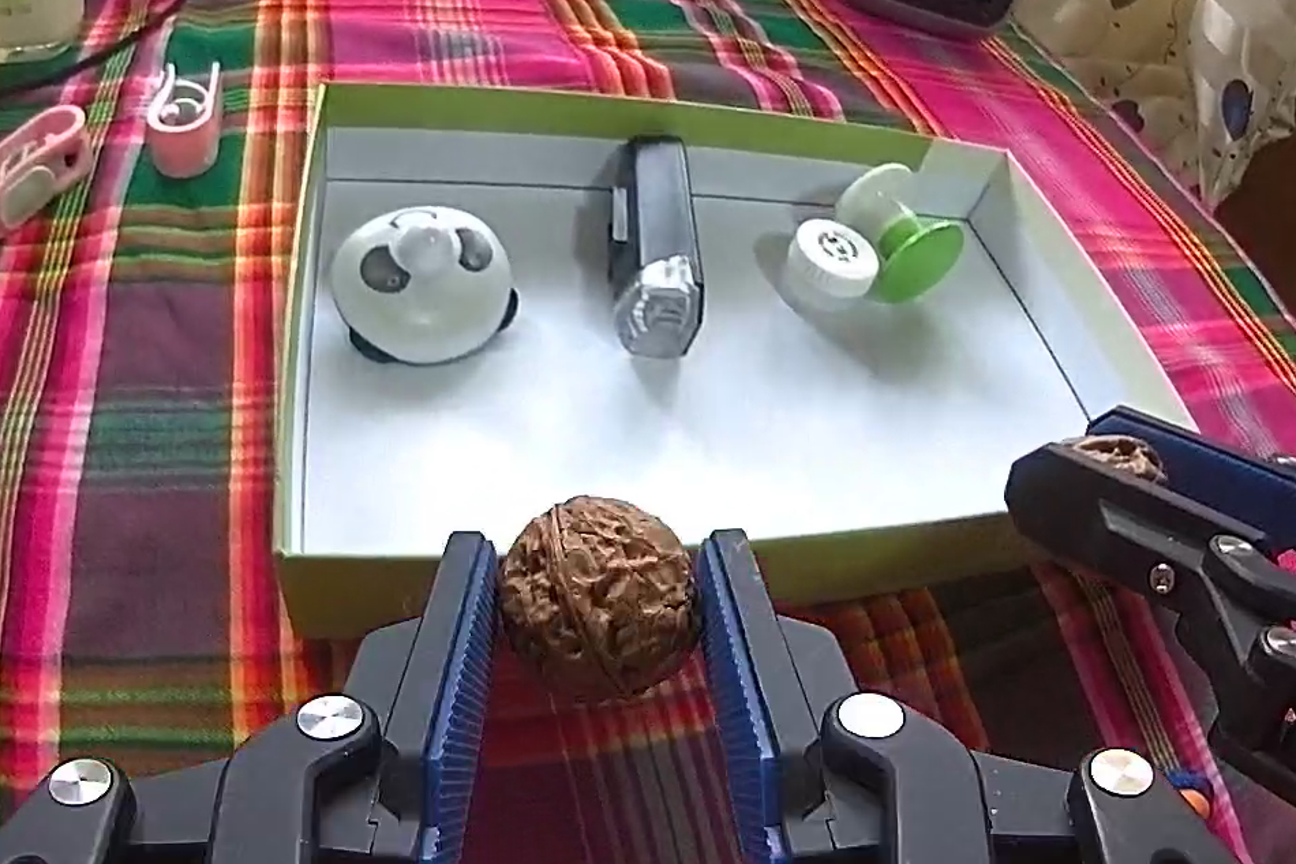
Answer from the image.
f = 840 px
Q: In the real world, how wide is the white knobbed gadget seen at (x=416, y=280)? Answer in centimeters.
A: 4.4 cm
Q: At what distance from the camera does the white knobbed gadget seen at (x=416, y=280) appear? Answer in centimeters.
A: 19.8 cm
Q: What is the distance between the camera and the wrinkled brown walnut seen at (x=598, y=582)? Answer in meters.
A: 0.110 m
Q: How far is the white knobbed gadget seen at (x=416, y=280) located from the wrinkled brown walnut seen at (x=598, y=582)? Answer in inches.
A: 4.3 in
